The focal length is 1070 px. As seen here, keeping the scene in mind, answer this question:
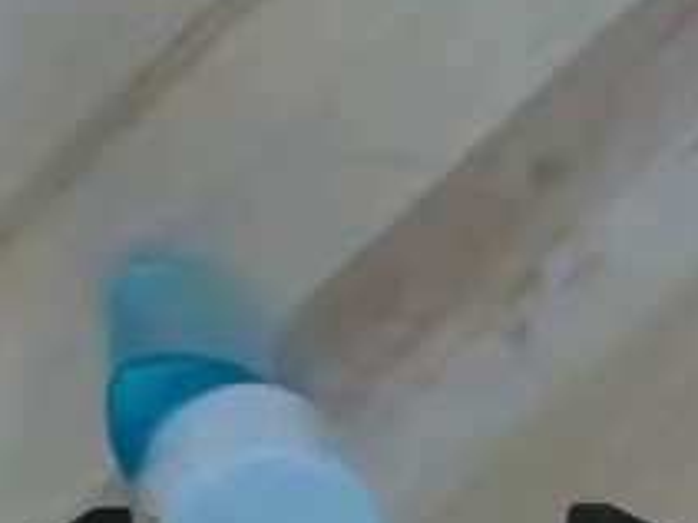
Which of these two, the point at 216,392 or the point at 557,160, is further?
the point at 557,160

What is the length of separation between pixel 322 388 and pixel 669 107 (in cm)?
7.6

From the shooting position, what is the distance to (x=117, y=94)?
0.171 m

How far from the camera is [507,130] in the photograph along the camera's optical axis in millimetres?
186

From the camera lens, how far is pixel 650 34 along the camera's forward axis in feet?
0.617

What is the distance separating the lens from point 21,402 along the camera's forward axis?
17.8 cm

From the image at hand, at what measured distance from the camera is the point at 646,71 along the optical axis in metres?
0.189

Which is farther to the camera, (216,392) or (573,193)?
(573,193)

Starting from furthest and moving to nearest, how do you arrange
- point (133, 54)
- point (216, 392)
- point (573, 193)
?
point (573, 193)
point (133, 54)
point (216, 392)

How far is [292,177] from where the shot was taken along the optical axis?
180mm

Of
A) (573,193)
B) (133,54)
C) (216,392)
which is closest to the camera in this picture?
(216,392)

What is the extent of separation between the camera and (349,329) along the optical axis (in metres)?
0.188

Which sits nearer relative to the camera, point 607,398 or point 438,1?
point 438,1

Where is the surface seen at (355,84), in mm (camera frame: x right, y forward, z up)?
(1, 179, 28)

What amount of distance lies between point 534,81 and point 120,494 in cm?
10.0

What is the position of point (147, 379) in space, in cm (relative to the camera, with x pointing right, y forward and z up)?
(-2.3, 12.2, -1.4)

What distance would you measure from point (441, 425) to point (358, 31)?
0.071 metres

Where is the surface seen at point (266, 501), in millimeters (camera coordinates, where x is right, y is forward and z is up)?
(-8, 96, -22)

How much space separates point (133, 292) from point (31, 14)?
46 mm

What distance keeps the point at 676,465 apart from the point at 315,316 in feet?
0.253

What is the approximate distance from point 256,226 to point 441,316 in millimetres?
37

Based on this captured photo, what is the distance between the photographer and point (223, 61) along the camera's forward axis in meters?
0.173

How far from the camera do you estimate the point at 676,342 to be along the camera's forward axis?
7.94 inches
